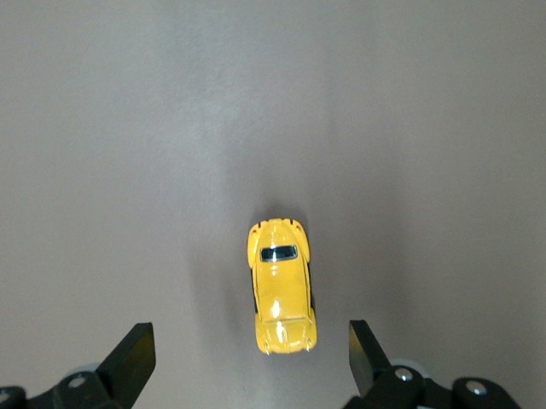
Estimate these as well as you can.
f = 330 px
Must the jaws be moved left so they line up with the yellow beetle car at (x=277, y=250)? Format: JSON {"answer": false}
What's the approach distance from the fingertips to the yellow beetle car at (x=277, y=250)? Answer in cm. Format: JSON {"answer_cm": 7.9}
